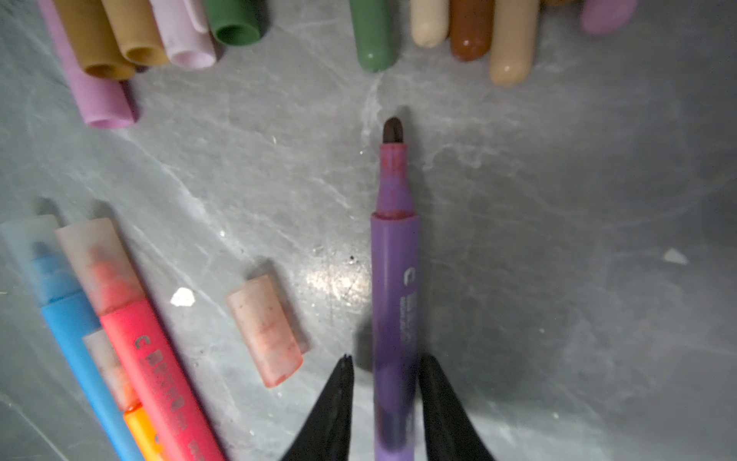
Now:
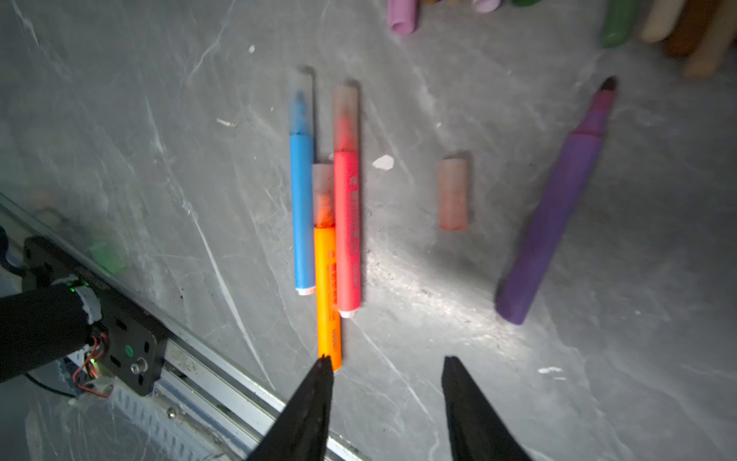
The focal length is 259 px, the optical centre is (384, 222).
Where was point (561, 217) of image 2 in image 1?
[397, 340]
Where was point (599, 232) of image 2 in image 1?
[469, 325]
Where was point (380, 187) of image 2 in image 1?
[192, 328]
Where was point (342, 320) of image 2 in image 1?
out of view
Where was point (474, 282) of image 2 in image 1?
hidden
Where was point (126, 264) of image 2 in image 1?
out of view
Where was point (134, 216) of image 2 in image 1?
out of view
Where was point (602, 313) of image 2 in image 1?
[512, 425]
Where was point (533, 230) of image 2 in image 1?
[375, 356]
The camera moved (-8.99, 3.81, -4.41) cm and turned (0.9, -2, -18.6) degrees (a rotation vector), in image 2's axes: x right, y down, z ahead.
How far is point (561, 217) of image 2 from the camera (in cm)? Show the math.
In image 1: (397, 340)
Lens distortion: small
Corrected for the turn = (397, 340) rotated by (-0.9, 2, 18.6) degrees = (367, 344)
Shift in x = 367 − 561 = -194 px
Pixels from centre = 367 − 384 = -17 px
Depth = (focal length × move right − pixels from centre × move ahead) ÷ shift = (259 × (-8.99) − (-17) × (-4.41)) ÷ (-194) = (-2328.41 − 74.97) ÷ (-194) = -2403.38 ÷ (-194) = 12.4 cm
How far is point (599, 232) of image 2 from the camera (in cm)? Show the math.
In image 1: (469, 325)
Lens distortion: small
Corrected for the turn = (469, 325) rotated by (-0.9, 2, 18.6) degrees = (441, 354)
Shift in x = 441 − 599 = -158 px
Pixels from centre = 441 − 384 = 57 px
Depth = (focal length × move right − pixels from centre × move ahead) ÷ shift = (259 × (-8.99) − 57 × (-4.41)) ÷ (-158) = (-2328.41 − (-251.37)) ÷ (-158) = -2077.04 ÷ (-158) = 13.1 cm
